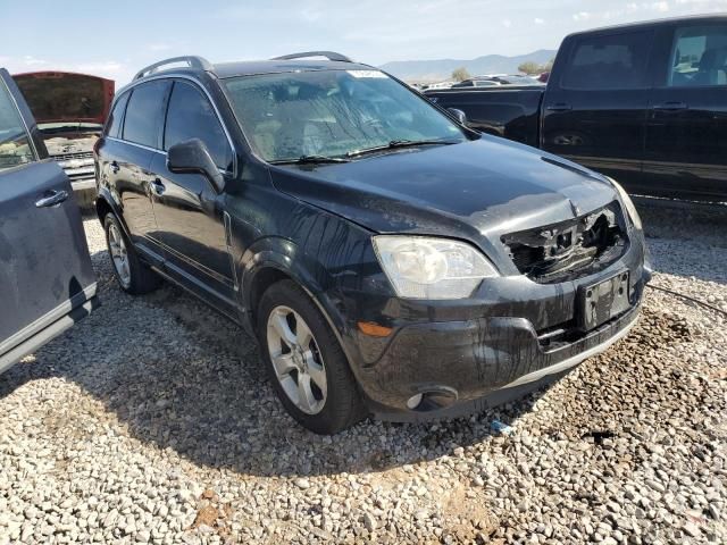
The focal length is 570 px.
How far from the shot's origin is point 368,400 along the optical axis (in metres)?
2.42

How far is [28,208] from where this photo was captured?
10.3 ft

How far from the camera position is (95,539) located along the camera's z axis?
2.29 meters

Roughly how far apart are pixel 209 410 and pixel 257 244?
3.30ft

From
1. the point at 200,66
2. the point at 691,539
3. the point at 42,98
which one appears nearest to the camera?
the point at 691,539

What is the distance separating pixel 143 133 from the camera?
414cm

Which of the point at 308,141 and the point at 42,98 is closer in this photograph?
the point at 308,141

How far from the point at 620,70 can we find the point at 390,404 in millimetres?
4754

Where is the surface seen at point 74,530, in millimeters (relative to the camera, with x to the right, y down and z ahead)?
(-1189, 1063, 2338)

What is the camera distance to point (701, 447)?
2.48 m

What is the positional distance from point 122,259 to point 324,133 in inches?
107

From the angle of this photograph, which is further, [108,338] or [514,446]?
[108,338]

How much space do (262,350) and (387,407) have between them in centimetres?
89

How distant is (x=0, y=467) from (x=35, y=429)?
307 millimetres

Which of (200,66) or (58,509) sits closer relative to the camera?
(58,509)

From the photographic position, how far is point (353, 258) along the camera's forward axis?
227 cm

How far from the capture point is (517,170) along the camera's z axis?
2799 millimetres

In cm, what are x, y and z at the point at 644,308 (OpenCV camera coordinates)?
(189, 24, 381)

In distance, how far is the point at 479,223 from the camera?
2283 millimetres

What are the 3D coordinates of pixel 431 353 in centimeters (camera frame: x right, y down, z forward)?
(26, 31, 219)

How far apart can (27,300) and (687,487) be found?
3.32 meters

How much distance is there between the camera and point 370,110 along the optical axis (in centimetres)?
347

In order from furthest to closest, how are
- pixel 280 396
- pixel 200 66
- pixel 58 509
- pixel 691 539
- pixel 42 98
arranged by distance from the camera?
pixel 42 98 → pixel 200 66 → pixel 280 396 → pixel 58 509 → pixel 691 539
